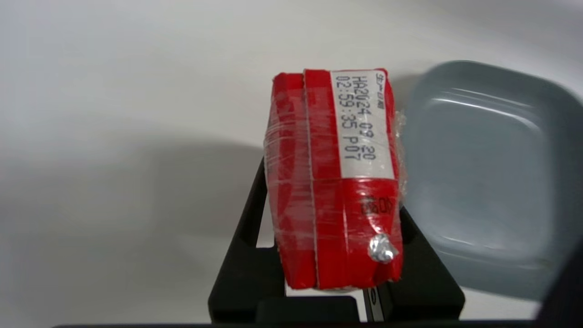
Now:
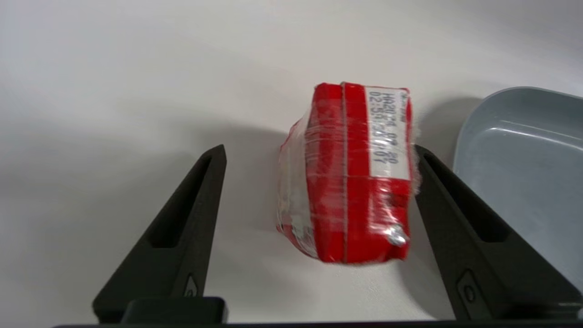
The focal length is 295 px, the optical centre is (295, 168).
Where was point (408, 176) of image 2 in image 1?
moved
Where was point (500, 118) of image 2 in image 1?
[442, 89]
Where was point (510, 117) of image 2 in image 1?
[451, 89]
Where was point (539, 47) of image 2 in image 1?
[475, 31]
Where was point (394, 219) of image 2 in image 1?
moved
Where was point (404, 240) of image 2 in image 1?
moved
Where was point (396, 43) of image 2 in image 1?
[348, 27]
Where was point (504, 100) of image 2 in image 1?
[443, 72]
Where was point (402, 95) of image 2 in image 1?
moved
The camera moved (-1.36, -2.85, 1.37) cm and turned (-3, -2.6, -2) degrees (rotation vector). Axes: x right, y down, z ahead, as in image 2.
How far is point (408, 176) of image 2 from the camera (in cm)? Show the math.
Same point in image 1: it moved, so can't triangulate
Depth ≈ 8.8 cm
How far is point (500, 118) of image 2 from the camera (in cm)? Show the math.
Same point in image 1: (442, 89)
Lens distortion: small
Without the rotation = (442, 89) rotated by (3, 2.6, 2) degrees = (465, 76)
Disparity in y = 76 - 118 = -42 px
Pixels from centre = 76 - 168 = -92 px
Depth = (focal length * move down - pixels from centre * move ahead) / disparity = (295 * (-2.85) - (-92) * 1.37) / (-42) = (-840.75 - (-126.04)) / (-42) = -714.71 / (-42) = 17.0 cm
